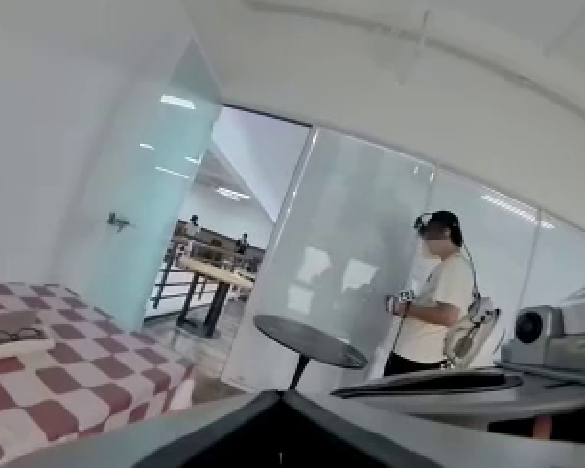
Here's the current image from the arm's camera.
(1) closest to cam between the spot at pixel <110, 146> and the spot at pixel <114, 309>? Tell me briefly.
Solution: The spot at pixel <110, 146>, I think.
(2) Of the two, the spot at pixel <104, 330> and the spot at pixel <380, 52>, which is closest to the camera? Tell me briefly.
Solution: The spot at pixel <104, 330>, it seems.
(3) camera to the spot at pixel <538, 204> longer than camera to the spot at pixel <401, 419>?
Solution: Yep.
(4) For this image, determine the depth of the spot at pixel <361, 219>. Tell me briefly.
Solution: Approximately 238 cm.
